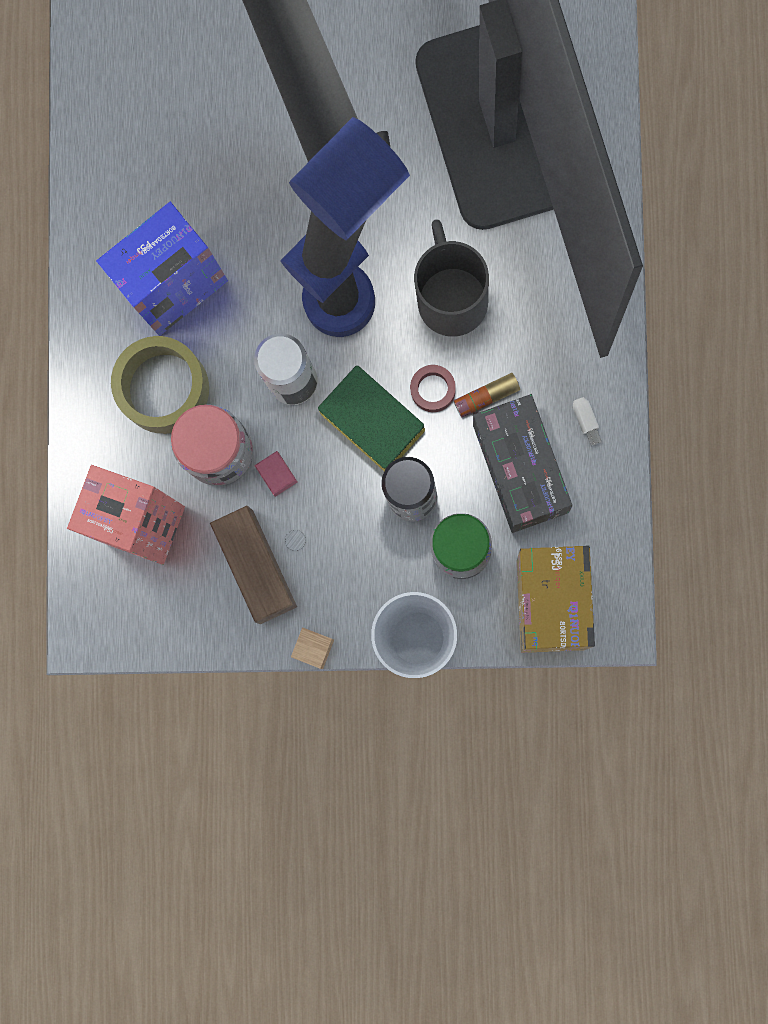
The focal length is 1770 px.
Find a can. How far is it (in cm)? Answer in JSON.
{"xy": [286, 369], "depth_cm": 177.9}
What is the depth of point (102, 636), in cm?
189.6
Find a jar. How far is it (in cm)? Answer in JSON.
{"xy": [461, 545], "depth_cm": 179.0}
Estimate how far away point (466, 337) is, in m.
1.909
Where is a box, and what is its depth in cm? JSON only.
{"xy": [521, 463], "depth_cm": 181.2}
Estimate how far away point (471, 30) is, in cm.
193.3
